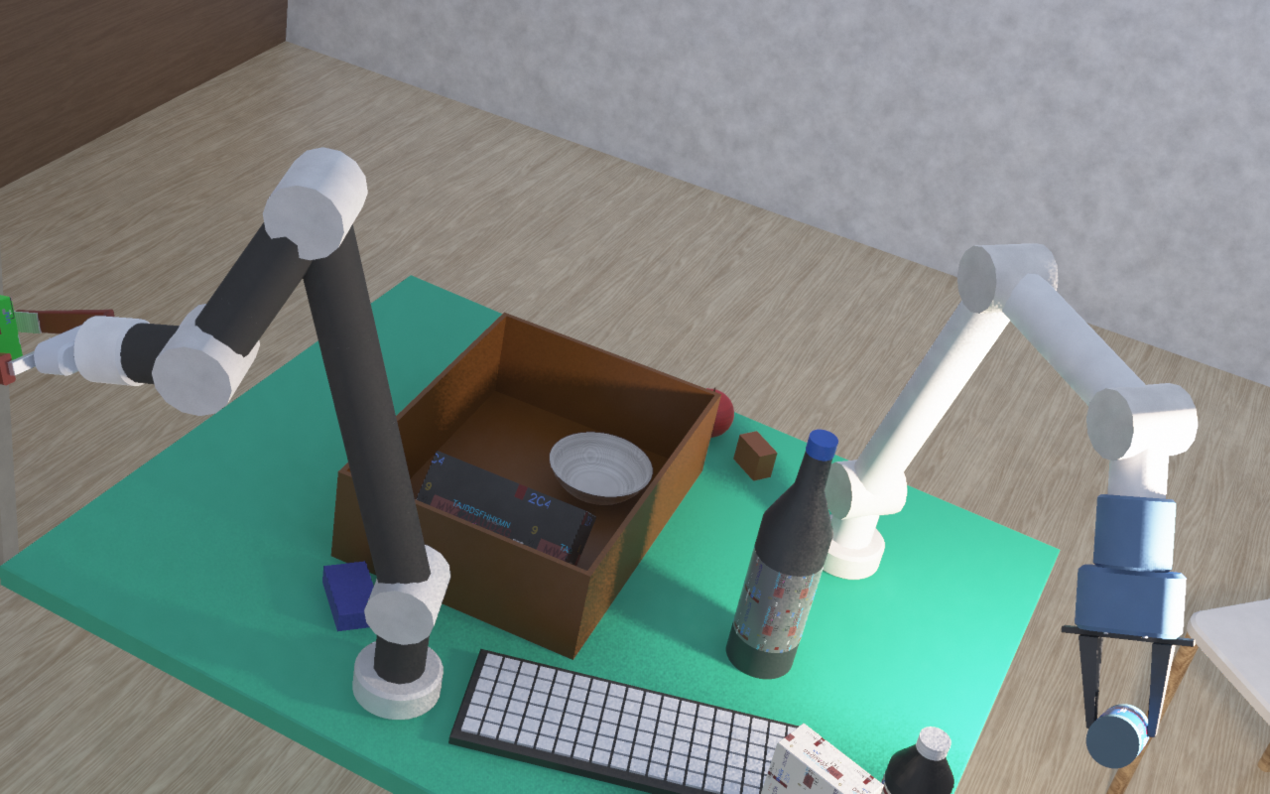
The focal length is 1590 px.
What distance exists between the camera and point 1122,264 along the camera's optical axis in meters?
4.37

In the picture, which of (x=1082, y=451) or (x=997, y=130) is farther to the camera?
(x=997, y=130)

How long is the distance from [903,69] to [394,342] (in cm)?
258.6

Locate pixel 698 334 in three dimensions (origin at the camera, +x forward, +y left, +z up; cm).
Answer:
(407.8, -16.4, 15.9)

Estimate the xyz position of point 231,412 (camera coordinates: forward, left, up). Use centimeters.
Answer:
(195.5, 49.6, -1.9)

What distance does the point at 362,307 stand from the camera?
1364 millimetres

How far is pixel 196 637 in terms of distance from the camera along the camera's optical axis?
1.64 m

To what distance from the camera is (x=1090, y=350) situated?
1.50m

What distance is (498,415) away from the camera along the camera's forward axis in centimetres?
204.1

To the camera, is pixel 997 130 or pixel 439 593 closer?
pixel 439 593

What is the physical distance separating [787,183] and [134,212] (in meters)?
1.83

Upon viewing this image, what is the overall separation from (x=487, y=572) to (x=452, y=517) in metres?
0.07

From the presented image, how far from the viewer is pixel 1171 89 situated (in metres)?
4.10

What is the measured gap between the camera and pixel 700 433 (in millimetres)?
1923

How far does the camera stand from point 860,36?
4.36 meters

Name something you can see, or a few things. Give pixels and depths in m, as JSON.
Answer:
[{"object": "bottle", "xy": [1117, 735], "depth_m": 1.406}, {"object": "box", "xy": [347, 594], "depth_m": 1.693}]

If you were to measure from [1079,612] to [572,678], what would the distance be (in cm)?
52.1

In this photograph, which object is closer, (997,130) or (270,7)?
(997,130)
